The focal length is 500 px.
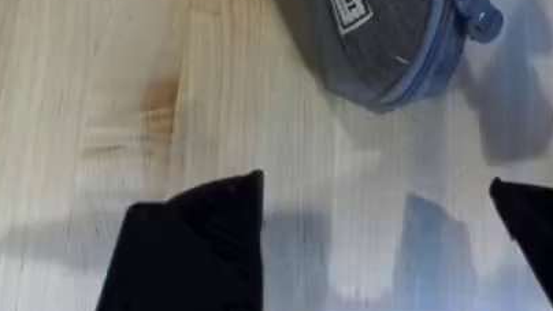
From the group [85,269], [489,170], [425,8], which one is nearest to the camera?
[425,8]

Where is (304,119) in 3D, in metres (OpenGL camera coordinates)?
(0.016, 0.021, -0.287)

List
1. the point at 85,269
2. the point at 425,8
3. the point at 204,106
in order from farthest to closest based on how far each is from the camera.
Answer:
the point at 204,106 → the point at 85,269 → the point at 425,8

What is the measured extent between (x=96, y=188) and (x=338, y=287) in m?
0.14

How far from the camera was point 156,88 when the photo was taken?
0.28 m

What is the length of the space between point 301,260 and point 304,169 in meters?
0.05

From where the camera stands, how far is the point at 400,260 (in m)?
0.28

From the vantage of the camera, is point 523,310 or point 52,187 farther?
point 523,310

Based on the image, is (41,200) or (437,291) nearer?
(41,200)

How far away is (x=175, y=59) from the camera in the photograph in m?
0.28

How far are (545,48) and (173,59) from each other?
235mm

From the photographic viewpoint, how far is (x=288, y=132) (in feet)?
0.93

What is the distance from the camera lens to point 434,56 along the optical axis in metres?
0.24

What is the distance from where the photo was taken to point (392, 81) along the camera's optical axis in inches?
9.94

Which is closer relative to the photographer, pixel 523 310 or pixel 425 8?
pixel 425 8

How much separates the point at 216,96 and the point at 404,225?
0.424 feet

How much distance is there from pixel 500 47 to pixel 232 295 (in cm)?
27.3

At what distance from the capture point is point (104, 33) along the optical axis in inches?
10.92

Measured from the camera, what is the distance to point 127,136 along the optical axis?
0.886ft

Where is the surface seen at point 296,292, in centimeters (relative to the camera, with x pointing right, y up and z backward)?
(1.1, -7.4, -27.0)

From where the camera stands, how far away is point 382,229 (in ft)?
0.93

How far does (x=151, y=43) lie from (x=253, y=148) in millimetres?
84

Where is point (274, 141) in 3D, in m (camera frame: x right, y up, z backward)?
(-0.001, 0.008, -0.282)
